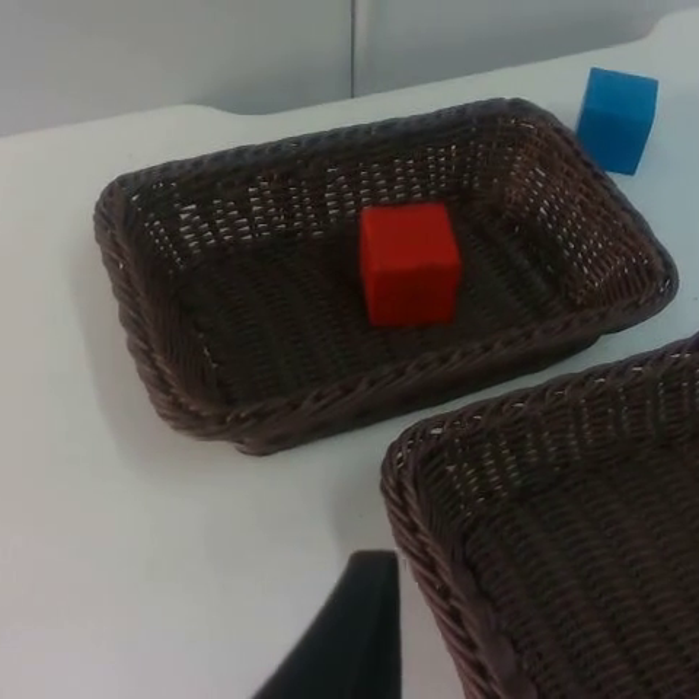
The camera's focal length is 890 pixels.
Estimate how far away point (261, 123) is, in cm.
65.4
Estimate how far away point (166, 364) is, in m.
0.425
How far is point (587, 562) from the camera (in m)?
0.446
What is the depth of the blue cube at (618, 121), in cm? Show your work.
Actual size ≈ 4.8 cm
Edges: (581, 113), (649, 129)
Size in the image = √((649 − 581)² + (129 − 113)²) = 70 px
Distance = focal length × actual size ÷ size in the image = 890 × 4.8 ÷ 70 = 61.0 cm
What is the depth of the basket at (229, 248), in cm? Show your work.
Actual size ≈ 29.3 cm
Edges: (128, 334), (615, 189)
Size in the image = √((615 − 128)² + (334 − 189)²) = 508 px
Distance = focal length × actual size ÷ size in the image = 890 × 29.3 ÷ 508 = 51.3 cm
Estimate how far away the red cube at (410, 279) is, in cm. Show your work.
Actual size ≈ 6.8 cm
Edges: (410, 206), (410, 325)
Size in the image = 325 − 206 = 119 px
Distance = focal length × actual size ÷ size in the image = 890 × 6.8 ÷ 119 = 50.9 cm
